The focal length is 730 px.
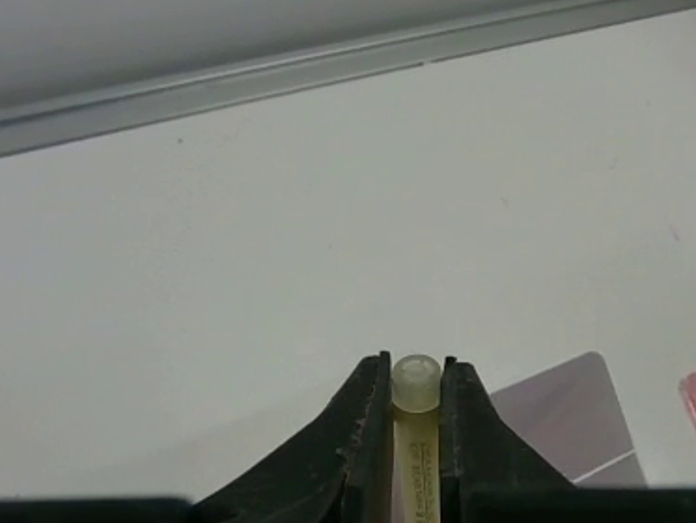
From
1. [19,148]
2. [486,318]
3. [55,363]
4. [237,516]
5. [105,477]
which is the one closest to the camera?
[237,516]

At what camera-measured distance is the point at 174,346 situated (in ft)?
1.49

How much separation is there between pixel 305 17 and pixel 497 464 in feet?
1.82

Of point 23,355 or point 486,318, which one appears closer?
point 23,355

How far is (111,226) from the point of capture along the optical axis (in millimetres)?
493

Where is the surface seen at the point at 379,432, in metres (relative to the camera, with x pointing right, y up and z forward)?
(0.005, -0.027, 0.115)

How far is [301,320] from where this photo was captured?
0.47 m

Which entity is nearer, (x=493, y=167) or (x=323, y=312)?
(x=323, y=312)

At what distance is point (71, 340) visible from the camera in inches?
17.74

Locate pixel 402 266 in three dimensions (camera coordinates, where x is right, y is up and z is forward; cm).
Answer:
(3.7, -0.3, 49.4)

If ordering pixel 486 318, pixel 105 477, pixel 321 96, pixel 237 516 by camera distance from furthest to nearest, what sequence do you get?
pixel 321 96
pixel 486 318
pixel 105 477
pixel 237 516

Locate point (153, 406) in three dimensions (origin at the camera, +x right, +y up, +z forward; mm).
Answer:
(-109, -83, 434)

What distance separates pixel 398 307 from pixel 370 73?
8.23 inches

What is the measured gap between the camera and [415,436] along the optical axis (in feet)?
0.49

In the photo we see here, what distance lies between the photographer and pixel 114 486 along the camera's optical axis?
40.9cm

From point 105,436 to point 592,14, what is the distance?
21.29 inches

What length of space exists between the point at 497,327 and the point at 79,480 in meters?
0.26

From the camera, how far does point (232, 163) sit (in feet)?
1.73

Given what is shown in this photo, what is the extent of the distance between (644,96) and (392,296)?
0.987 ft

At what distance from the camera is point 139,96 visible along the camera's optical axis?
1.839 feet

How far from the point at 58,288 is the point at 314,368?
161mm

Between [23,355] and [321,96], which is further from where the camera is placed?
[321,96]

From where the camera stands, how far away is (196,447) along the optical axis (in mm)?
422
